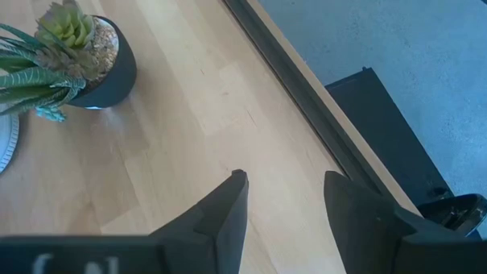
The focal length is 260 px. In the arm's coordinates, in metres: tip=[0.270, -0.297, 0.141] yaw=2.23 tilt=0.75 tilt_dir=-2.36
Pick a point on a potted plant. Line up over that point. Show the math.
Potted plant: at (68, 64)
Where the gripper would land: (284, 222)
Error right in the image ≈ -0.186 m
Error up in the image ≈ 0.127 m
Image right, in the arm's axes = (cos(yaw), sin(yaw)) = (cos(2.23), sin(2.23)) = (-0.612, 0.790)
Image up, in the arm's axes = (-sin(yaw), cos(yaw)) = (-0.790, -0.612)
Move = error right × image right + error up × image up = -0.186 × (-0.612, 0.790) + 0.127 × (-0.790, -0.612) = (0.014, -0.225) m
Target = tip + move = (0.270, -0.297) + (0.014, -0.225) = (0.284, -0.522) m
Distance to move = √(0.014² + (-0.225)²) = 0.225 m
Already lined up (within 0.02 m)? 0.225 ≥ 0.02, so no
